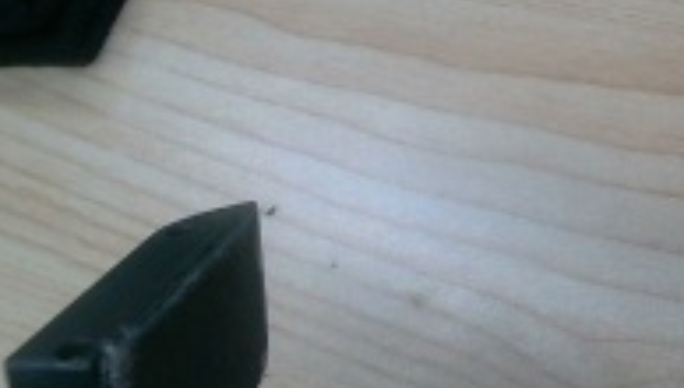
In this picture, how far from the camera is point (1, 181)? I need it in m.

0.180 m or so.

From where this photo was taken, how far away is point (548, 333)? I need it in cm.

Roughly 12.5 cm.

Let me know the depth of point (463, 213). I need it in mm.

Estimated at 142 mm.

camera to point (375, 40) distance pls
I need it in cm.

The camera is 17.2 cm from point (375, 40).

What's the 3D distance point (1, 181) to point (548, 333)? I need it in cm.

It comes to 12.2 cm.

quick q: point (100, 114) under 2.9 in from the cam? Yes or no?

No

